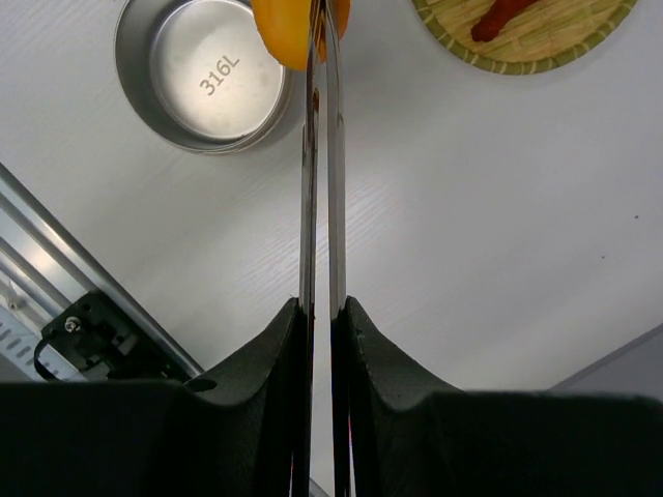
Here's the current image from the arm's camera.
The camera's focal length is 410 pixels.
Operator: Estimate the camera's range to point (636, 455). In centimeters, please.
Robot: Roughly 3 cm from the viewpoint.
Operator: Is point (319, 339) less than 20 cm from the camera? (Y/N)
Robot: N
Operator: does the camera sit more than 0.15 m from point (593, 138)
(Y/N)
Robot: Y
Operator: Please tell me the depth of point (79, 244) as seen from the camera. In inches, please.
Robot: Maybe 14 in.
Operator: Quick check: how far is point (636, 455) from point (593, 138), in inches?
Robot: I'd say 14 in.
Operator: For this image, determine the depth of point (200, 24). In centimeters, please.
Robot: It's roughly 29 cm from the lens.
